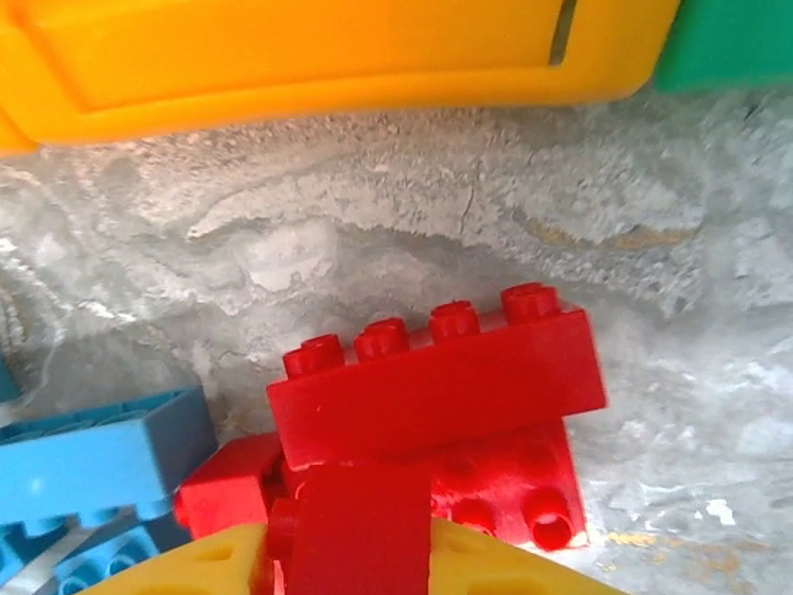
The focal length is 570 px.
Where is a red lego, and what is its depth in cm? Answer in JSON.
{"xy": [469, 378], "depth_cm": 10.8}
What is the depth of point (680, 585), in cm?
13.7
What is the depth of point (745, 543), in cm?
13.2
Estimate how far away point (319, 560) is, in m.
0.072
